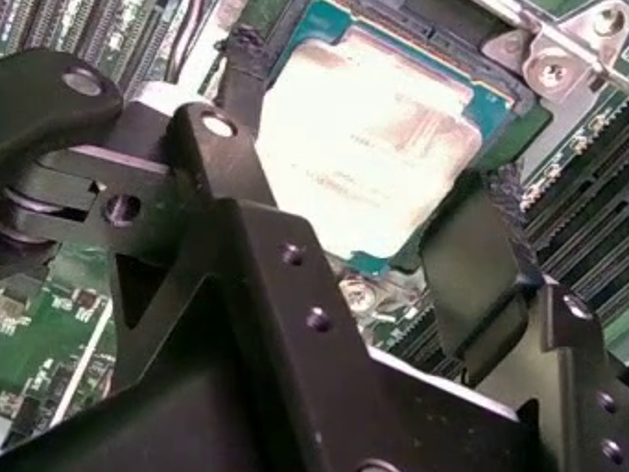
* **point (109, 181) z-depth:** 10.3 cm.
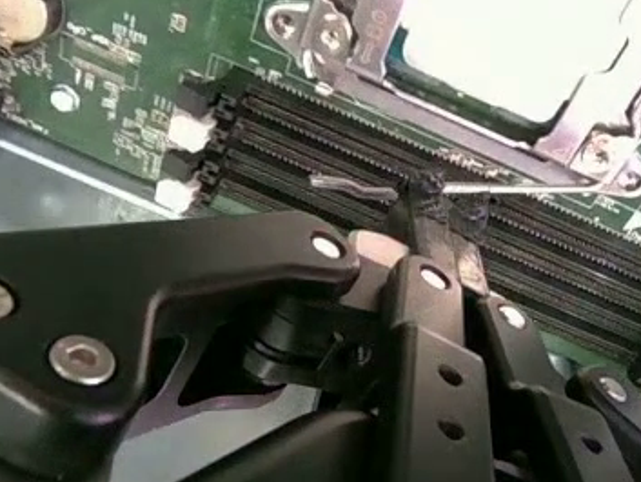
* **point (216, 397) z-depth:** 10.6 cm.
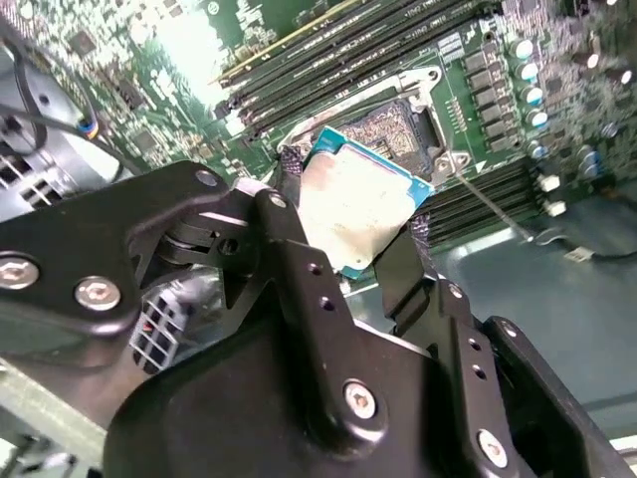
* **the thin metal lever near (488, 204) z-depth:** 25.7 cm.
